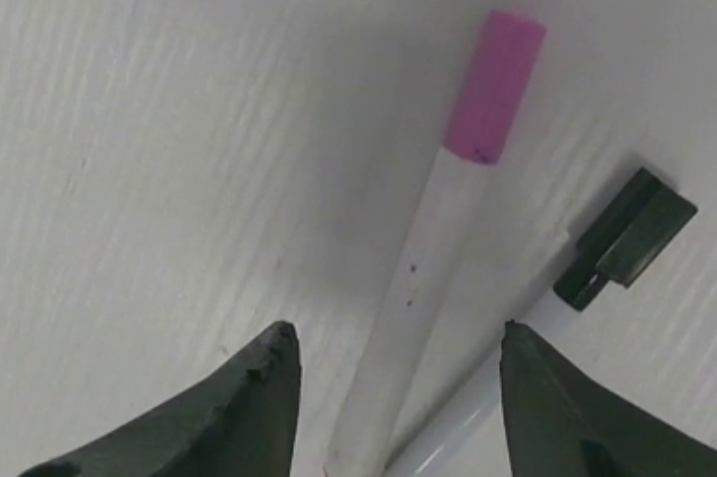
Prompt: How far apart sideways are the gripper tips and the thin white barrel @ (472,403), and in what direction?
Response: right by 0.7 inches

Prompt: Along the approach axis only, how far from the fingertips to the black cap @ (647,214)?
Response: 0.8 inches

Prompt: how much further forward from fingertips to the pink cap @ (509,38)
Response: 1.7 inches

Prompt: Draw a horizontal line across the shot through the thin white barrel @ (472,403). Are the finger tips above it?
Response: yes

